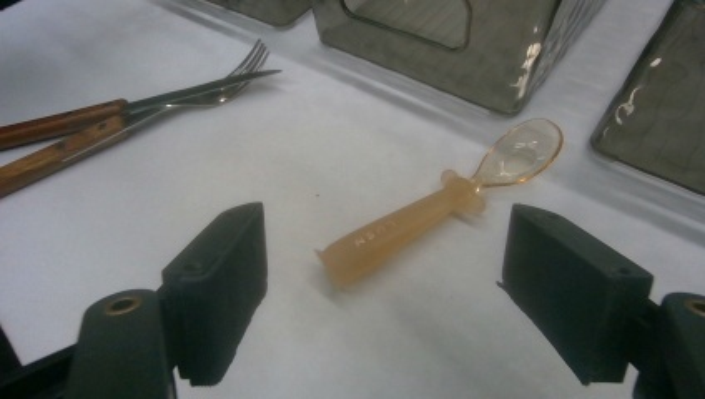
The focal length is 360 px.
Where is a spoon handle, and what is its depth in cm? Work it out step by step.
Pixel: (353, 256)
Edges: (327, 269), (476, 186)
Size in the image = √((476 − 327)² + (269 − 186)²) = 171 px
Physical size ≈ 7.8 cm
Distance = focal length × physical size / size in the image = 360 × 7.8 / 171 = 16.4 cm
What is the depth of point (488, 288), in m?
0.153
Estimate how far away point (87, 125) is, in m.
0.236
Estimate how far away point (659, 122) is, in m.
0.147
